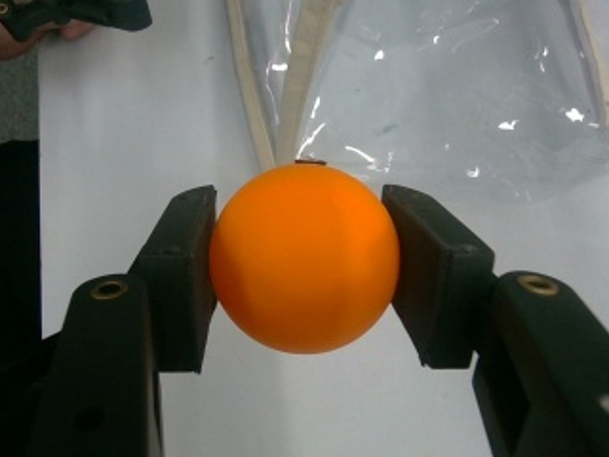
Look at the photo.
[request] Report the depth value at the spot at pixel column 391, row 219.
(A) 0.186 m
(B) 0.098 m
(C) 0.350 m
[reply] (B)
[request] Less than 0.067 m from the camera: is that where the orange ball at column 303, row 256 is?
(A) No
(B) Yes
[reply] (A)
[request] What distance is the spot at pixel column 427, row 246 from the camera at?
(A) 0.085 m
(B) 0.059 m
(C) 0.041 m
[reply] (A)
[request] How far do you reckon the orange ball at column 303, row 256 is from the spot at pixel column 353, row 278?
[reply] 0.011 m
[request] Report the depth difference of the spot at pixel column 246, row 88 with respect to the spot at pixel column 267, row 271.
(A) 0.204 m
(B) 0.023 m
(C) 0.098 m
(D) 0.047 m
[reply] (A)
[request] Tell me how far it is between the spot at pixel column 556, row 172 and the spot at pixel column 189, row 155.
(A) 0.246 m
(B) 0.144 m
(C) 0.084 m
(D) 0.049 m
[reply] (A)
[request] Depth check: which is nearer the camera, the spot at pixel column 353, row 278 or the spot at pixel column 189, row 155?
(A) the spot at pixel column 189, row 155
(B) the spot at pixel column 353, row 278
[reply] (B)
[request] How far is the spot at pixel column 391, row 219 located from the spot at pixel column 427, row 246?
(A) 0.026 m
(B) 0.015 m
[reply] (B)
